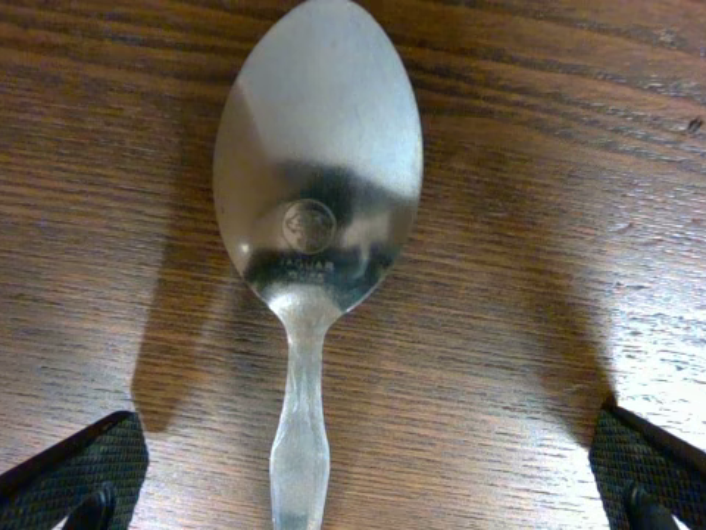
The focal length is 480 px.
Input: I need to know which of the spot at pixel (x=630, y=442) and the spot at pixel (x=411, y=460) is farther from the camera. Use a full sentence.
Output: Of the spot at pixel (x=630, y=442) and the spot at pixel (x=411, y=460), the camera is farther from the spot at pixel (x=411, y=460).
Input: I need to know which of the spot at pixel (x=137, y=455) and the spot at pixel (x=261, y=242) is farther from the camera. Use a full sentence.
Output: Of the spot at pixel (x=137, y=455) and the spot at pixel (x=261, y=242), the camera is farther from the spot at pixel (x=137, y=455).
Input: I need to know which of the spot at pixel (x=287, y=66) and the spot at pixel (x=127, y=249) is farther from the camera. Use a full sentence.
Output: Of the spot at pixel (x=287, y=66) and the spot at pixel (x=127, y=249), the camera is farther from the spot at pixel (x=127, y=249).
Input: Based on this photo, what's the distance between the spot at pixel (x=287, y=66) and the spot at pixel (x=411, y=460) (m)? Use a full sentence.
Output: Measured in 3D, the distance from the spot at pixel (x=287, y=66) to the spot at pixel (x=411, y=460) is 0.080 m.
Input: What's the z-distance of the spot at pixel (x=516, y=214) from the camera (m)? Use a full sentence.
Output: Measured from the camera, the spot at pixel (x=516, y=214) is 0.076 m away.
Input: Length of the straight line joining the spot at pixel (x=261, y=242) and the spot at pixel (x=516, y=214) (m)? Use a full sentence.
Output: The vector from the spot at pixel (x=261, y=242) to the spot at pixel (x=516, y=214) has a length of 0.040 m.
